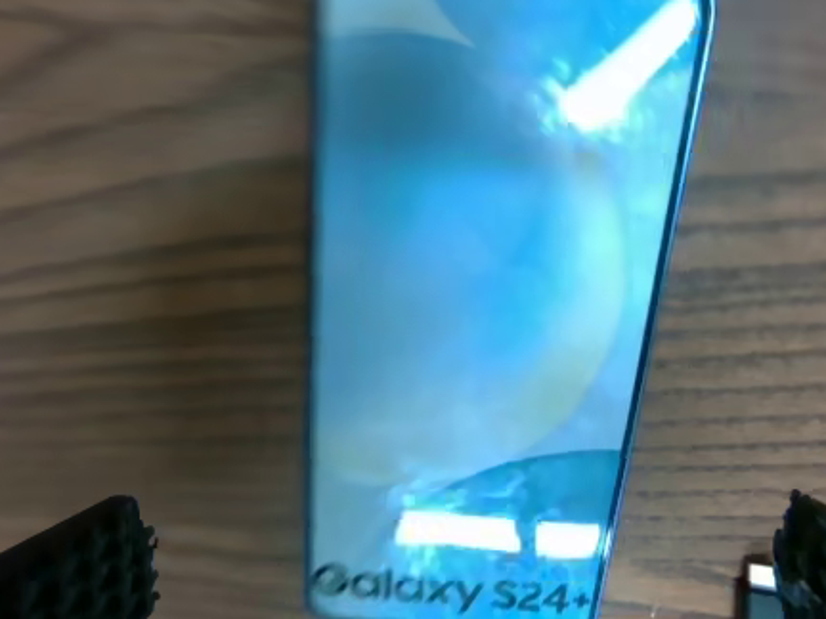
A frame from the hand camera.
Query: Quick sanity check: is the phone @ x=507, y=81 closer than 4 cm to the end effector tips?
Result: nope
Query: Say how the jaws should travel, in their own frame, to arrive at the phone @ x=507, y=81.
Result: right by 1.2 cm, up by 6.0 cm and forward by 5.2 cm
